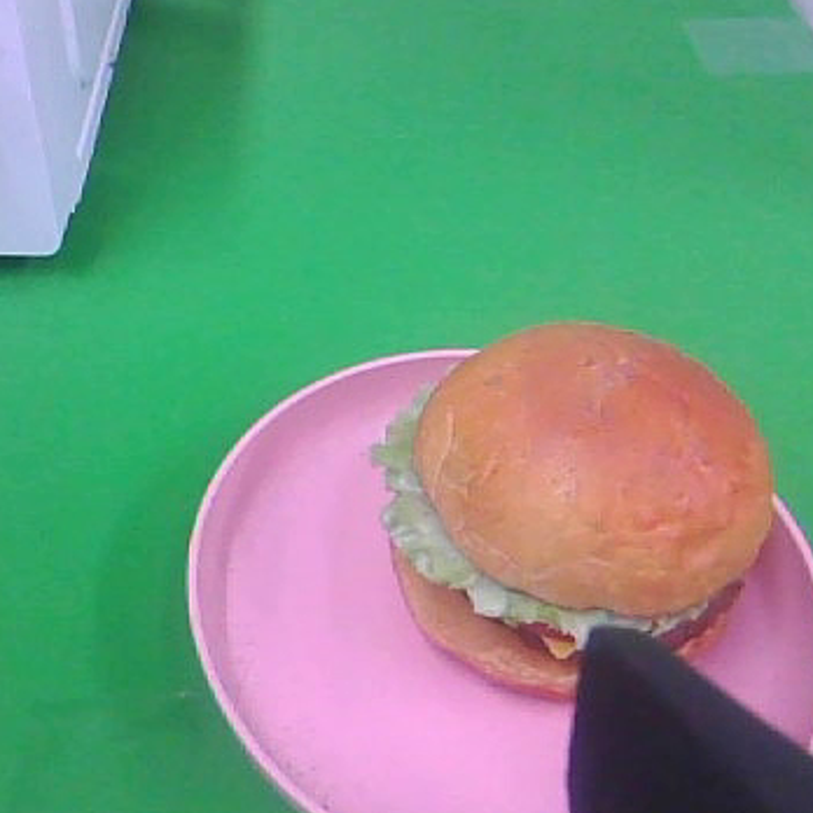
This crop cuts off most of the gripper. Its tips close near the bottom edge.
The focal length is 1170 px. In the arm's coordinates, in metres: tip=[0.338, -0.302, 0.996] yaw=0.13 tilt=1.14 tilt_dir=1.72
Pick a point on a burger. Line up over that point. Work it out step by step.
Burger: at (580, 494)
Going straight down, the gripper lands: below the picture
Error right in the picture ≈ 0.082 m
Error up in the picture ≈ 0.142 m
Picture right, in the arm's axes = (cos(yaw), sin(yaw)) = (cos(0.13), sin(0.13)) = (0.992, 0.130)
Picture up, in the arm's axes = (-sin(yaw), cos(yaw)) = (-0.130, 0.992)
Move = error right · picture right + error up · picture up = 0.082 · (0.992, 0.130) + 0.142 · (-0.130, 0.992) = (0.063, 0.152) m
Target = tip + move = (0.338, -0.302) + (0.063, 0.152) = (0.401, -0.150) m
Distance to move = √(0.063² + 0.152²) = 0.165 m
Lined up before the move (within 0.02 m)? 0.165 ≥ 0.02, so no
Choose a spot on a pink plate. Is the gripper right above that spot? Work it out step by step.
Pink plate: at (311, 673)
Going straight down, the gripper lands: below the picture
Error right in the picture ≈ 0.015 m
Error up in the picture ≈ 0.143 m
Picture right, in the arm's axes = (cos(yaw), sin(yaw)) = (cos(0.13), sin(0.13)) = (0.992, 0.130)
Picture up, in the arm's axes = (-sin(yaw), cos(yaw)) = (-0.130, 0.992)
Move = error right · picture right + error up · picture up = 0.015 · (0.992, 0.130) + 0.143 · (-0.130, 0.992) = (-0.004, 0.144) m
Target = tip + move = (0.338, -0.302) + (-0.004, 0.144) = (0.334, -0.158) m
Distance to move = √((-0.004)² + 0.144²) = 0.144 m
Lined up (within 0.02 m)? 0.144 ≥ 0.02, so no
